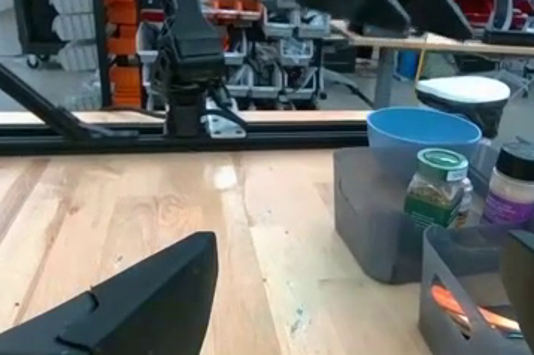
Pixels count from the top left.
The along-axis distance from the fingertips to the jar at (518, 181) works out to 31.0 cm.
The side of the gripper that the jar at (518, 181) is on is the right.
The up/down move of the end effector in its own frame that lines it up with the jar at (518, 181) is 11.1 cm down.
